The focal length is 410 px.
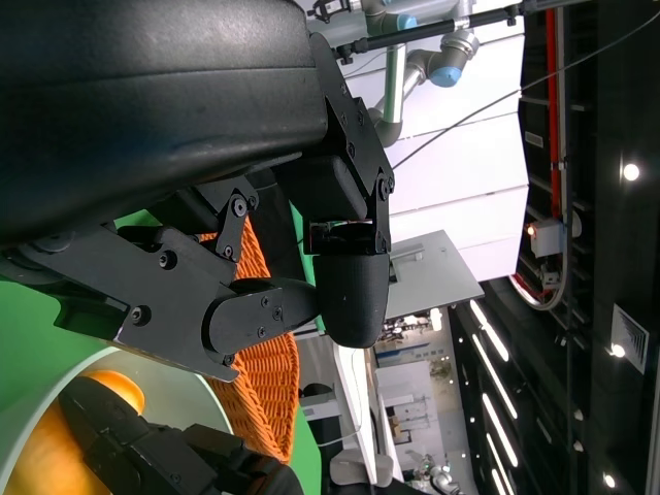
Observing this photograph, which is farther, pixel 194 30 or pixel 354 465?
pixel 354 465

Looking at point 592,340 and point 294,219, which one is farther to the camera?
point 592,340

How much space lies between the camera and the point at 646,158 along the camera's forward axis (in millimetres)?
3172

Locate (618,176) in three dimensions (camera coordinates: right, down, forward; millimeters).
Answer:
(2506, -639, 3540)

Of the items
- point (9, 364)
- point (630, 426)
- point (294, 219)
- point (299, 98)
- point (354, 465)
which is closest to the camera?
point (299, 98)

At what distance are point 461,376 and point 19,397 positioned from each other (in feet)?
19.706

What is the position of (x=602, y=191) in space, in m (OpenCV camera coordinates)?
(2.523, -0.544, 3.777)

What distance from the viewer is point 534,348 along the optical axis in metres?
5.316

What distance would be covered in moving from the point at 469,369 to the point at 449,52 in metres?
4.942

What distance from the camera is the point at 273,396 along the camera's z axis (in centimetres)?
50.6

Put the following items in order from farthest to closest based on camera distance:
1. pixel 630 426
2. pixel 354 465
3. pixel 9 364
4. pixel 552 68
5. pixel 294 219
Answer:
pixel 630 426
pixel 552 68
pixel 354 465
pixel 294 219
pixel 9 364

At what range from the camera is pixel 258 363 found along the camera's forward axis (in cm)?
54.1

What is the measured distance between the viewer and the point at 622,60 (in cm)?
316.4

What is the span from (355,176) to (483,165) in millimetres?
2119

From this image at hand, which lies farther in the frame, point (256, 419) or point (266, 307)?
point (256, 419)

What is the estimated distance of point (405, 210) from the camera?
2.121 m

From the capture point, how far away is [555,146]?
416.6 centimetres

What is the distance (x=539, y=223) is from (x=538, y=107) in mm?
1343

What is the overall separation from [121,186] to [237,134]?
0.022m

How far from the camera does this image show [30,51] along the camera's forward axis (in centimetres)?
5.0

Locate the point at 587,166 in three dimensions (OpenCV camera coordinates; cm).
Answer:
(257.8, -84.5, 410.0)

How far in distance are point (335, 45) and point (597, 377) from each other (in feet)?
15.243

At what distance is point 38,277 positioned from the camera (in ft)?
0.224
